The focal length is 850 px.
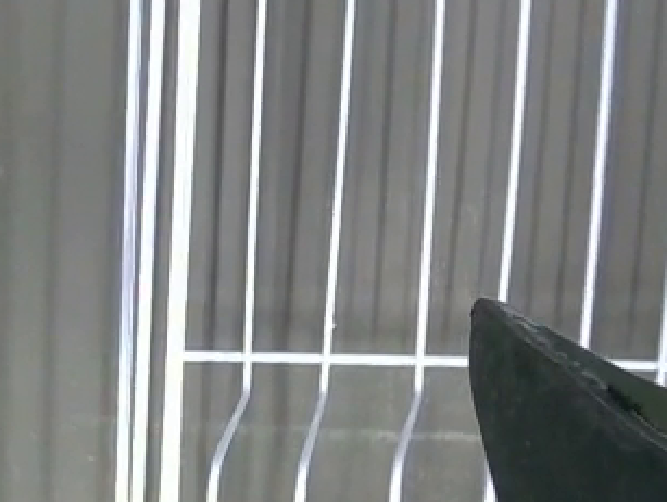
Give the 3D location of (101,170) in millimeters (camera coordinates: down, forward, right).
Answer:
(-29, 297, -84)

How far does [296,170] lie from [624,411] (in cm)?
22.0

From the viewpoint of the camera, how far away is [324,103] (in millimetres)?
309

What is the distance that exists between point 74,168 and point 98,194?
0.042 ft

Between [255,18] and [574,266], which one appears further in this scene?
[574,266]

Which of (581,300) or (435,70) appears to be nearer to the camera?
(435,70)

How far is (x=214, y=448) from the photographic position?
320mm

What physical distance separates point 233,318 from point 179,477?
64 millimetres

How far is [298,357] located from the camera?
0.321 m

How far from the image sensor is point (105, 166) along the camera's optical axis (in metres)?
0.297

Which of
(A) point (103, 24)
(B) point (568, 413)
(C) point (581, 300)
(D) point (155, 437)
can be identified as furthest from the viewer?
(C) point (581, 300)

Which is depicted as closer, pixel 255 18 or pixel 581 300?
pixel 255 18

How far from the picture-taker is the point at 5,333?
29.8cm

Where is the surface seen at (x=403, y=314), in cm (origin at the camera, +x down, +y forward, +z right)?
(2.3, 32.6, 2.5)

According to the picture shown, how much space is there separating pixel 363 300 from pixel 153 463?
10.0 centimetres

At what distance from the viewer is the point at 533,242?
1.090ft

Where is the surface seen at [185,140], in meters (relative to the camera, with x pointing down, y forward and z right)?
(-0.040, 0.301, -0.053)

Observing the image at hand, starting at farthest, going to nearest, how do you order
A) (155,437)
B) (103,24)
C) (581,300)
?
1. (581,300)
2. (155,437)
3. (103,24)

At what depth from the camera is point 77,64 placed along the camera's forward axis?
290mm

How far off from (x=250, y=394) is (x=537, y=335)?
0.204m

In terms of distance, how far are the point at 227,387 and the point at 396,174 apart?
0.101 m

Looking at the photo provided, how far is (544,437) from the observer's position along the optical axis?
0.393 feet

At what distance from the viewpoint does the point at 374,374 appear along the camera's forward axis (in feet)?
1.075
